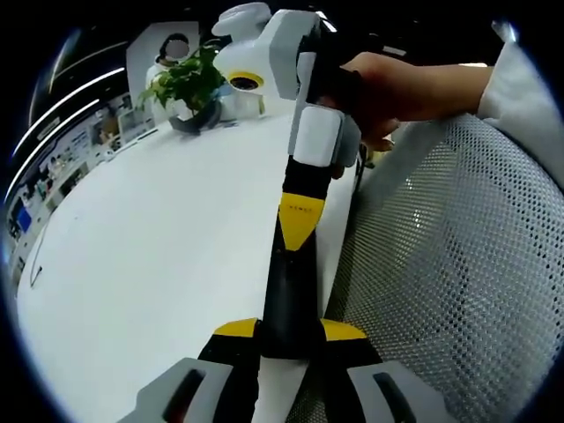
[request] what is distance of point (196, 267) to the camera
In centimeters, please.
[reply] Point (196, 267) sits about 16 centimeters away.
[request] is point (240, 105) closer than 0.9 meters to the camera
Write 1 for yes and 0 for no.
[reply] 1
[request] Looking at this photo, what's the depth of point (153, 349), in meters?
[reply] 0.10 meters.
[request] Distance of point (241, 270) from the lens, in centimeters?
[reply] 16 centimeters.
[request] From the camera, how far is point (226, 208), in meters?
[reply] Roughly 0.21 meters from the viewpoint.
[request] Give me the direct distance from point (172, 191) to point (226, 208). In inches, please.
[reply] They're about 5 inches apart.
